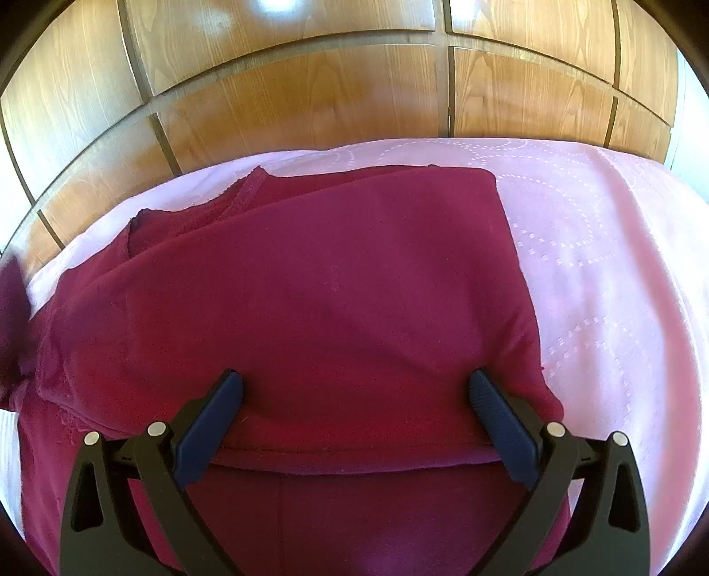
point (480, 402) depth value - 9.0 cm.
measured distance point (360, 364) to point (426, 433) - 3.8 cm.
camera-to-point (155, 403) distance - 10.3 cm.
sensor-to-point (426, 433) distance - 9.0 cm.
